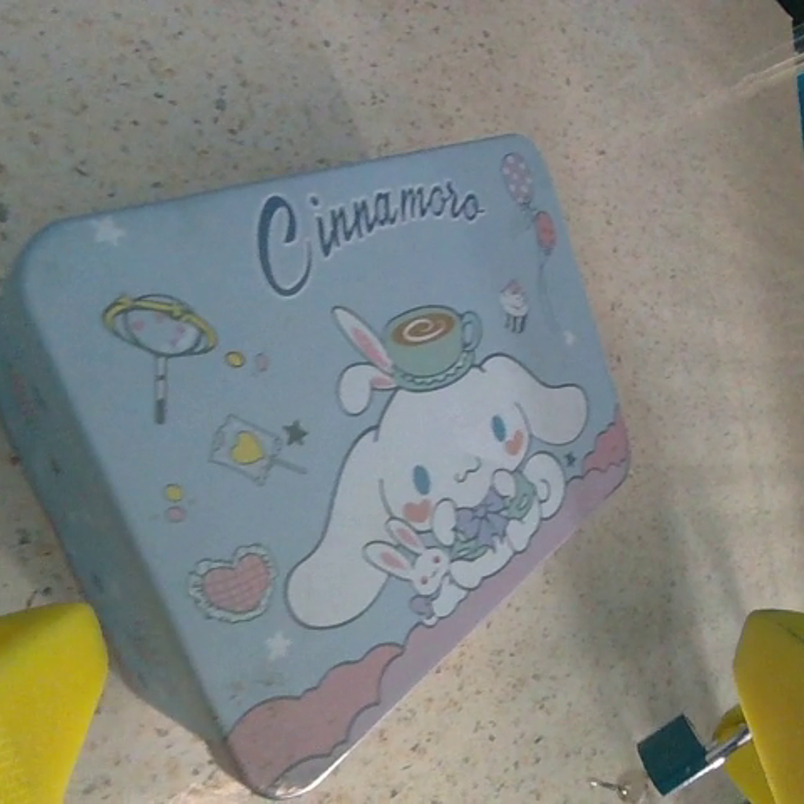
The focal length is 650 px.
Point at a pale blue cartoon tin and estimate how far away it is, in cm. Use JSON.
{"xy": [310, 411], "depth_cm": 15.2}
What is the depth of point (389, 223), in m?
0.174
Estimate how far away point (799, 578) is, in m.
0.547
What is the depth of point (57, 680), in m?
0.083
